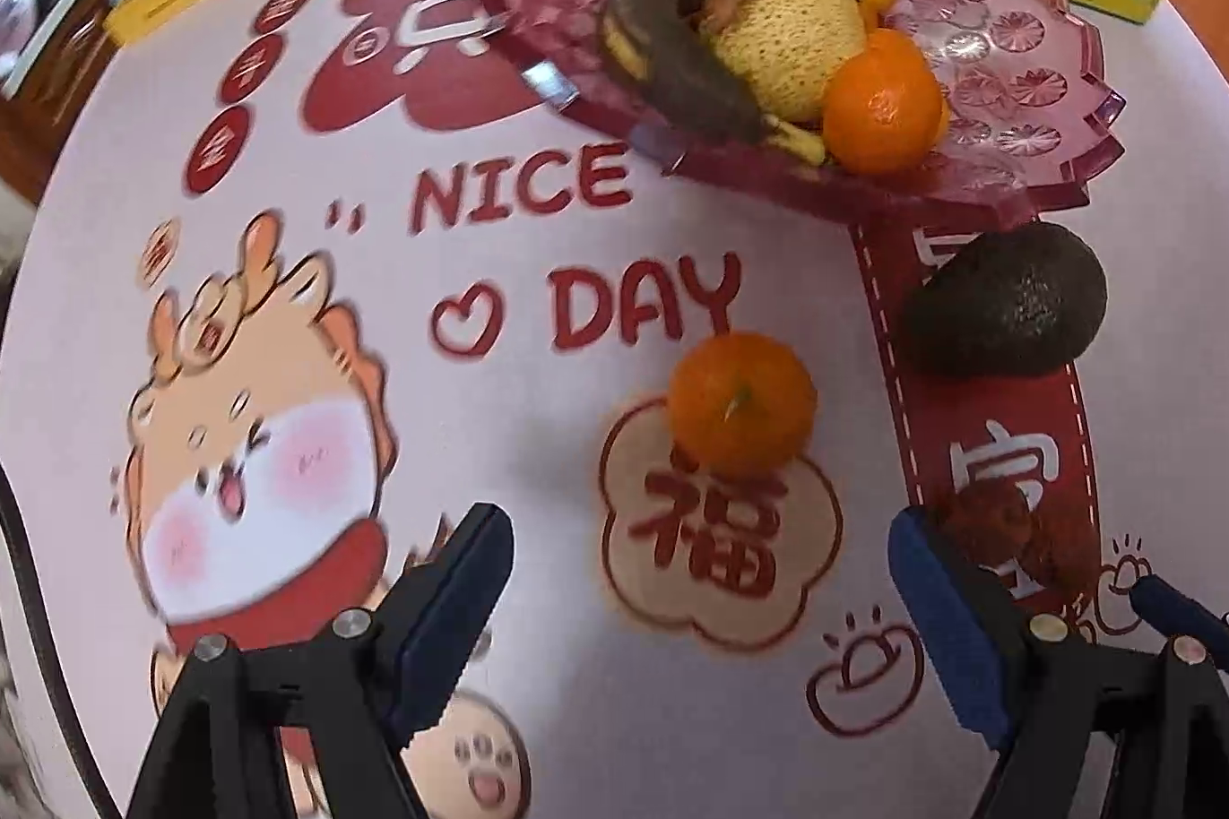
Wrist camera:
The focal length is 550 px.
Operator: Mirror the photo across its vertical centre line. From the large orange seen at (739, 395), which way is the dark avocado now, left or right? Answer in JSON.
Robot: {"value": "left"}
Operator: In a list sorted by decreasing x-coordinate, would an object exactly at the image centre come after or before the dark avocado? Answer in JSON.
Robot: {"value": "after"}
